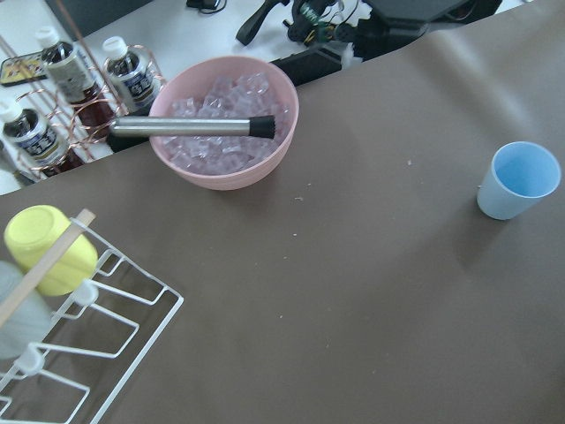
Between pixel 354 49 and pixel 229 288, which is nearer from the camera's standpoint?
pixel 229 288

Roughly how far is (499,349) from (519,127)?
1.072ft

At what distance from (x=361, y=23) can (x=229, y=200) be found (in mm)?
422

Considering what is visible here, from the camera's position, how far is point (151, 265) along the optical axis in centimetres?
55.4

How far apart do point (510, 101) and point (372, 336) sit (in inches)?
16.57

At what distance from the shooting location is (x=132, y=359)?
0.50 m

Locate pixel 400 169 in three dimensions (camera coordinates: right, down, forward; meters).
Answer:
(0.168, -0.065, 0.588)

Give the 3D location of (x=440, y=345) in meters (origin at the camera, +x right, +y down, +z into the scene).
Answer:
(0.184, 0.154, 0.481)

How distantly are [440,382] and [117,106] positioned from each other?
2.081 feet

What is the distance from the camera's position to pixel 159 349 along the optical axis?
19.86 inches

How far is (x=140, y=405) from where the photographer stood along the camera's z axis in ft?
1.57

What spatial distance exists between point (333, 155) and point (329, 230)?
11.9 cm

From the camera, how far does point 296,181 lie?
0.59 m

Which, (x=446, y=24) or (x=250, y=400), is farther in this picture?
(x=446, y=24)

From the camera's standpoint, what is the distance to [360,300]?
0.51 m

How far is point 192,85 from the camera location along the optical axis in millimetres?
599

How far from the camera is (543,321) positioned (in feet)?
1.58

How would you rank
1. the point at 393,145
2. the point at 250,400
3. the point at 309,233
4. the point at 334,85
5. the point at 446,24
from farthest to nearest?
the point at 446,24 > the point at 334,85 > the point at 393,145 > the point at 309,233 > the point at 250,400

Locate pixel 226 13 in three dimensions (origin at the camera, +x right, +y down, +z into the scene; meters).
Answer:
(-0.130, -0.464, 0.948)

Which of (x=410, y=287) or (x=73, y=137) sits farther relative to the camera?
(x=73, y=137)

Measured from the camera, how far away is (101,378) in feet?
1.62

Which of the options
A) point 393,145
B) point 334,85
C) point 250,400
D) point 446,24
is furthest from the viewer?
point 446,24

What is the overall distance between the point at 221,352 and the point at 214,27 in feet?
2.42
